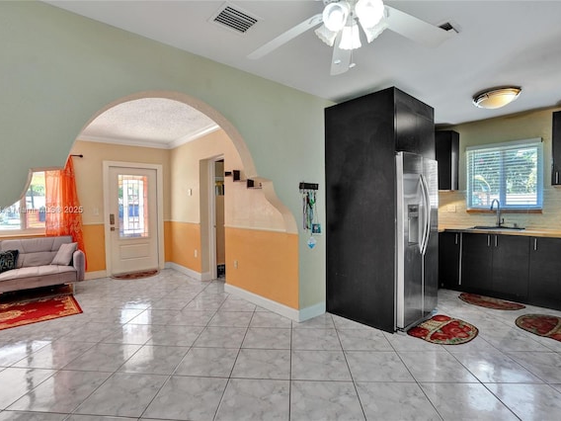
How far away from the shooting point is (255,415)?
5.88ft

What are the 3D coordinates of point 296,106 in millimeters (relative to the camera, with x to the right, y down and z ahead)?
(180, -1169, 3208)

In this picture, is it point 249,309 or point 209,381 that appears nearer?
point 209,381

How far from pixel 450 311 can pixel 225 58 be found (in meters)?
3.76

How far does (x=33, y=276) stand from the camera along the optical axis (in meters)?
3.91

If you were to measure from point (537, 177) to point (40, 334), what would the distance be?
6400mm

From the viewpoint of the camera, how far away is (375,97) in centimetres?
298

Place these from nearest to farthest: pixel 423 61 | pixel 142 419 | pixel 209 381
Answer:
pixel 142 419
pixel 209 381
pixel 423 61

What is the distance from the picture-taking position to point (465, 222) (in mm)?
4661

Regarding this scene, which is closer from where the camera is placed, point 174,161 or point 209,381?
point 209,381

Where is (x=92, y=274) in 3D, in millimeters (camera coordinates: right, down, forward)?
(-3461, 1172, 5141)

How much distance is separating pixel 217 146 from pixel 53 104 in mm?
2908

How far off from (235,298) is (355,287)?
1735 millimetres

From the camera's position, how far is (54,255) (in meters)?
4.53

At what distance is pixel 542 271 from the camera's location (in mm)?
3581

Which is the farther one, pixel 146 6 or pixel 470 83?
pixel 470 83

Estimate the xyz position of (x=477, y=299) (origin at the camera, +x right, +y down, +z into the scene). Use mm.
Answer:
(2666, 1213, 3941)

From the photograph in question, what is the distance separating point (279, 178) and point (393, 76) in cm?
151

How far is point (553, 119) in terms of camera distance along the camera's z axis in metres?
3.71

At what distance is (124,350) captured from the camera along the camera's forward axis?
2585 millimetres

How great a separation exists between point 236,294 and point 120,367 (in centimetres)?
199

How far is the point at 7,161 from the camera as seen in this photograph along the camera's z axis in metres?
1.58

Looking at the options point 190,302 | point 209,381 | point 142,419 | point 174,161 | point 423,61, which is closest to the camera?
point 142,419
